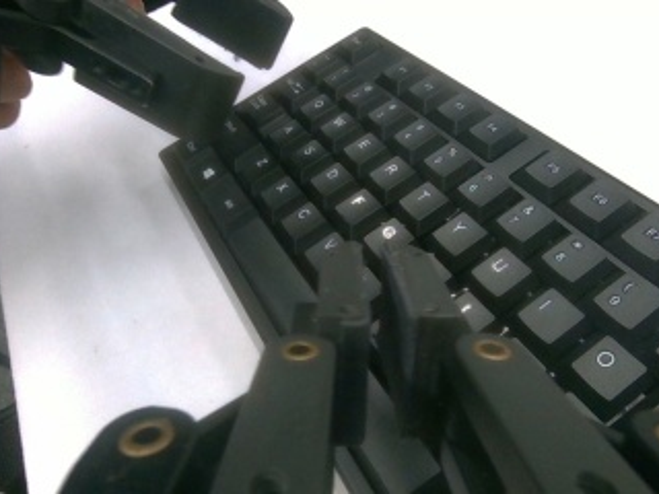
- Would pixel (375, 239) be more than 96 mm from the camera in this shot? True or false?
= true
- Would pixel (19, 163) be more than 120 mm from the camera in this shot? True or false?
= true
- Would pixel (417, 270) be more than 200 mm from the camera in this shot? True or false?
= false
- Would pixel (639, 77) be more than 120 mm from the camera in this shot? True or false?
= true
